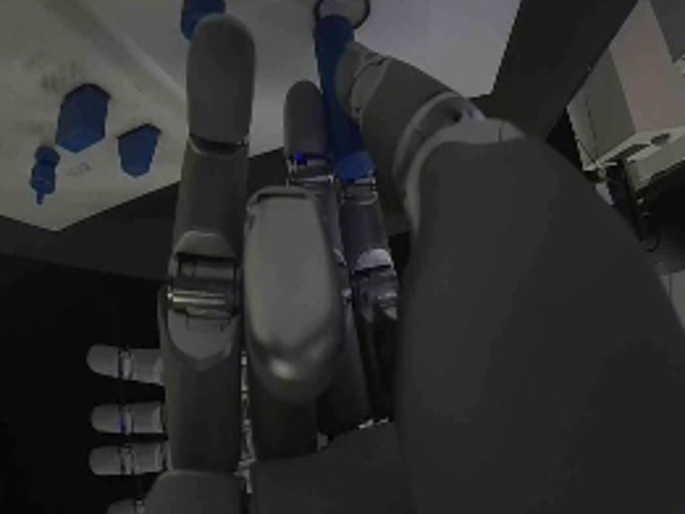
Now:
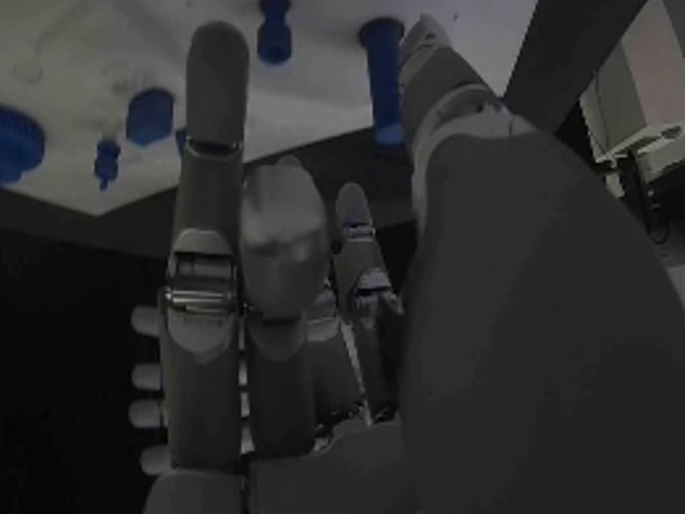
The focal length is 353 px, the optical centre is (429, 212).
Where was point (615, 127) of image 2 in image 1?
[604, 134]
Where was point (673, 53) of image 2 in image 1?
[661, 58]
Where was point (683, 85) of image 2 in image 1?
[672, 90]
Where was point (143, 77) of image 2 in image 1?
[71, 70]
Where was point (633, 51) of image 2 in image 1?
[621, 57]
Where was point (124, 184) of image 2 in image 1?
[69, 196]
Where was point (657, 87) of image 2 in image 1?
[645, 94]
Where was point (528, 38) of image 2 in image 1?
[518, 24]
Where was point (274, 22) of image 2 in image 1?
out of view
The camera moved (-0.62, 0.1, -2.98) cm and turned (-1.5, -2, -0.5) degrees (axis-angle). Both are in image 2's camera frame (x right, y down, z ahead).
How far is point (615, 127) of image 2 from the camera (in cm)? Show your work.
Match in image 1: (604, 134)
Lens distortion: too large to triangulate
Depth by eye ≈ 140.8 cm
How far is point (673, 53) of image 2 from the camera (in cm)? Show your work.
Match in image 1: (661, 58)
Lens distortion: too large to triangulate
Depth by eye ≈ 127.9 cm
